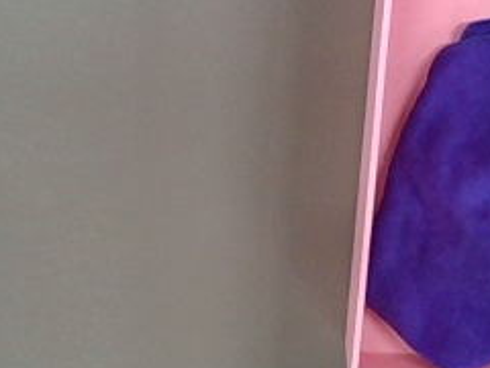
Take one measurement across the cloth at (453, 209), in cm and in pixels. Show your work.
Real span ≈ 22.2 cm
Edges: (428, 74), (483, 367)
Apparent span = √((483 - 428)² + (367 - 74)²) = 298 px
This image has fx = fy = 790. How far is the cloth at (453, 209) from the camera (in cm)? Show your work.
Distance = focal length · real span / apparent span = 790 · 22.2 / 298 = 58.9 cm
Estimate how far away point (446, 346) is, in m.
0.585
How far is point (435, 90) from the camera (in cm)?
55.4
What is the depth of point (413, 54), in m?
0.560
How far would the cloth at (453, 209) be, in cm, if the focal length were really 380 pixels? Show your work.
Distance = focal length · real span / apparent span = 380 · 22.2 / 298 = 28.3 cm
